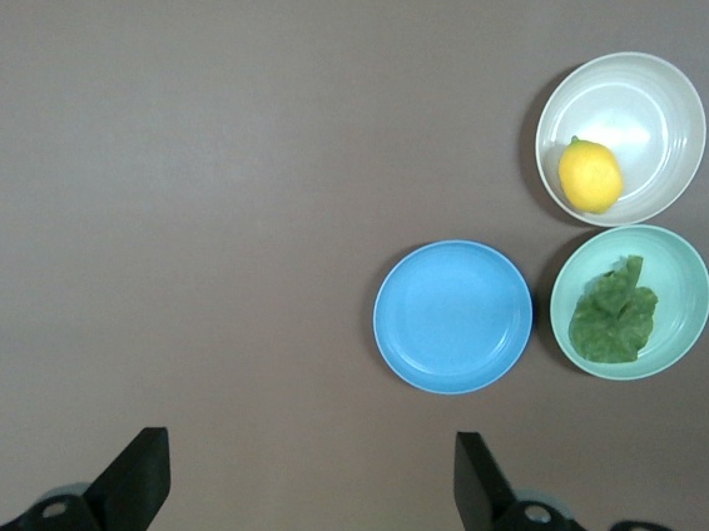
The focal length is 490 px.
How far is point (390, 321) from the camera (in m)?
0.62
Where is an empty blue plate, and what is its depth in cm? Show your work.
Pixel: (454, 316)
Opposite edges: (396, 373), (508, 261)
Size in the image = sqrt((508 - 396)^2 + (373 - 261)^2) = 158 px
Actual size ≈ 20.0 cm
Depth = focal length * actual size / size in the image = 490 * 20.0 / 158 = 62.0 cm
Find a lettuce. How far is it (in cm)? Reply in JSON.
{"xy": [613, 313], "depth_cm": 60.3}
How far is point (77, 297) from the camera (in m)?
0.63
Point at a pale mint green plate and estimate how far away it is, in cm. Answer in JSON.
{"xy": [684, 266], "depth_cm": 59.3}
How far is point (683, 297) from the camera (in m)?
0.60
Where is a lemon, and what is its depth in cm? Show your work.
Pixel: (591, 175)
Opposite edges: (584, 212), (597, 143)
Size in the image = sqrt((597 - 584)^2 + (212 - 143)^2) = 70 px
Actual size ≈ 7.9 cm
Depth = focal length * actual size / size in the image = 490 * 7.9 / 70 = 55.3 cm
